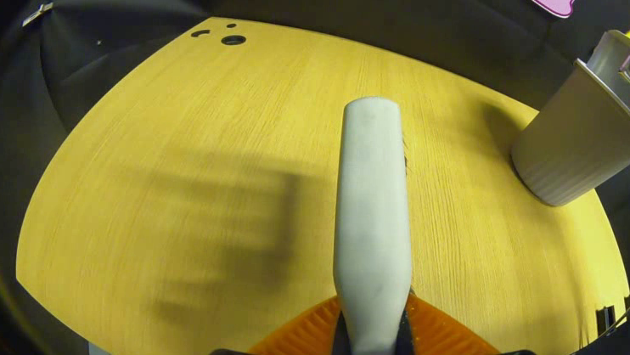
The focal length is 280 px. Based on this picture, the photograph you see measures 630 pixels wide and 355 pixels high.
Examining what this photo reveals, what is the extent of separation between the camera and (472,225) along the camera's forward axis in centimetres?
30.8

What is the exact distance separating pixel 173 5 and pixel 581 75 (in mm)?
854

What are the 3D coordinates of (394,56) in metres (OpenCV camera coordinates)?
(0.174, -0.323, 0.557)

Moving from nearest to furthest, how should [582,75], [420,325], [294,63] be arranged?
[420,325], [582,75], [294,63]

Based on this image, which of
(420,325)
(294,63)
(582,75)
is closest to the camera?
(420,325)

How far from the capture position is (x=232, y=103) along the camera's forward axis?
0.373 meters

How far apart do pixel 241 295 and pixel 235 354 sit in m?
0.157

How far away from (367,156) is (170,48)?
0.546m

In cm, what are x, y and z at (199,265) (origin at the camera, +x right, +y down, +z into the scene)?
(-11.4, 9.4, 23.3)

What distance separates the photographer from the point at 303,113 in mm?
384

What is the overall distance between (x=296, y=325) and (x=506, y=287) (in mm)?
295

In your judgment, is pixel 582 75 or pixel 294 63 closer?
pixel 582 75

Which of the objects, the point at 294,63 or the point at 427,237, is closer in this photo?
the point at 427,237

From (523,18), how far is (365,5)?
13.36 inches

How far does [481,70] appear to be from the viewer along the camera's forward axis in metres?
0.517

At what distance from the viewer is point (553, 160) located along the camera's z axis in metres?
0.304

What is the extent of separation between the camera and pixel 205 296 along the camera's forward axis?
0.215 m

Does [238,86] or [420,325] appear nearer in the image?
[420,325]

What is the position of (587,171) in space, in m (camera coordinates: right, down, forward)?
(0.396, -0.008, 0.248)

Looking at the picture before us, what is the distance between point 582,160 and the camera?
0.822ft

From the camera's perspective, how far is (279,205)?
28.8 centimetres

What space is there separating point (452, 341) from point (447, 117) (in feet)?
1.505

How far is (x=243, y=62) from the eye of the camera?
1.456ft
